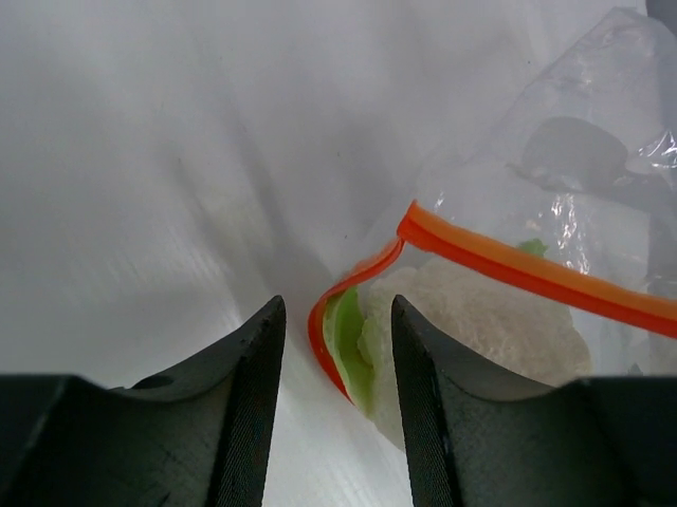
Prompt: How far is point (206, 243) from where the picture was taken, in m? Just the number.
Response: 0.169

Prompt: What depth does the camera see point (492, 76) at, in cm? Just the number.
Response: 27.7

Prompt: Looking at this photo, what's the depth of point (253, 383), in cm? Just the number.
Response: 9.5

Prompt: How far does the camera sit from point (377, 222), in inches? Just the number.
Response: 8.7

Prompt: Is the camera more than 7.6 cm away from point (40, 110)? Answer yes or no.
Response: Yes.

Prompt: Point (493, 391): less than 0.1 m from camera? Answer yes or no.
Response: Yes.

